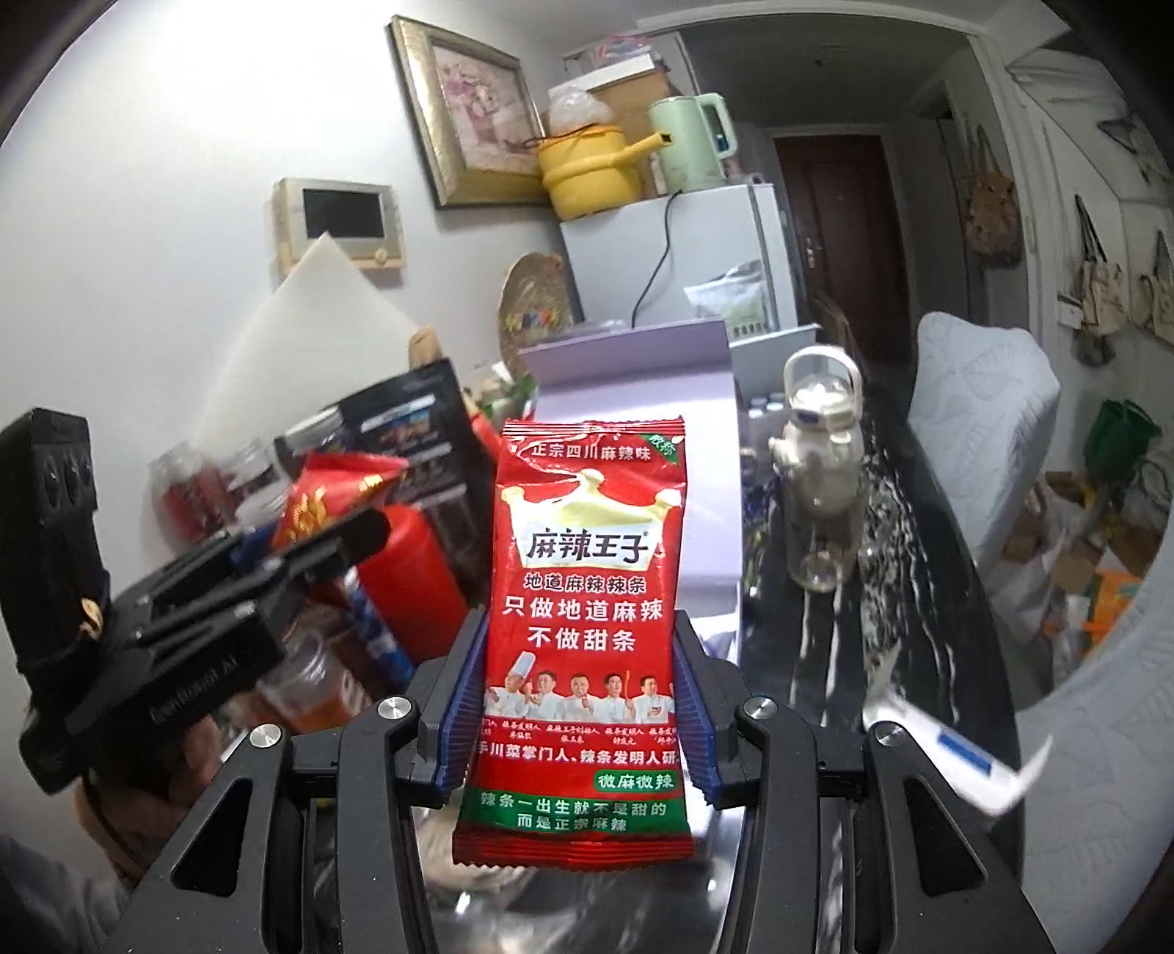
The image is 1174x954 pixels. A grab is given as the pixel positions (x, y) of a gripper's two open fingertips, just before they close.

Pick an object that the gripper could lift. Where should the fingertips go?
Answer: [[776, 514], [866, 528]]

